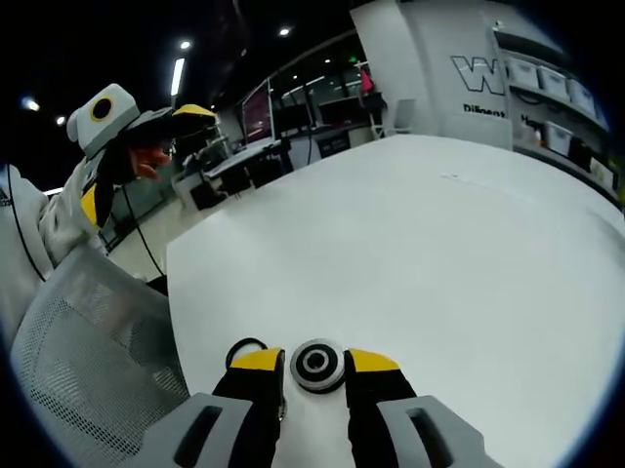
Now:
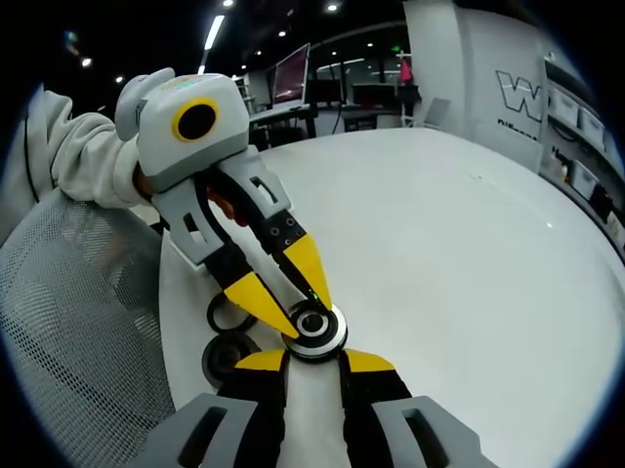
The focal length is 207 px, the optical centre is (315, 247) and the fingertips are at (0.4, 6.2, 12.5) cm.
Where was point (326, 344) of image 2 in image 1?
[329, 377]
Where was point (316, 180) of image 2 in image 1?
[300, 219]
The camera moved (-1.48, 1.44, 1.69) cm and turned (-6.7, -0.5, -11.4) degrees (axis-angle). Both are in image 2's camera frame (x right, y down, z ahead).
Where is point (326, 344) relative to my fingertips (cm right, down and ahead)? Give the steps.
In image 1: (329, 377)
Lens distortion: too large to triangulate
Depth ~ 11.3 cm
Right of the camera ~ 0.7 cm
Down from the camera ~ 5.8 cm
From the fingertips = (right, down, depth) - fingertips = (0.7, 5.8, 11.3) - (0.4, 6.2, 12.5) = (0.3, -0.4, -1.2) cm
If I closed now, would that point be between the fingertips? yes
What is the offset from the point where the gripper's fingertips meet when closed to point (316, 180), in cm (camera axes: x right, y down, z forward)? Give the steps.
In image 1: (300, 219)
Lens distortion: too large to triangulate
Depth ~ 33.1 cm
Right of the camera ~ 0.3 cm
Down from the camera ~ -11.0 cm
From the fingertips = (right, down, depth) - fingertips = (0.3, -11.0, 33.1) - (0.4, 6.2, 12.5) = (-0.1, -17.2, 20.6) cm
If I closed now, would that point be between the fingertips? no
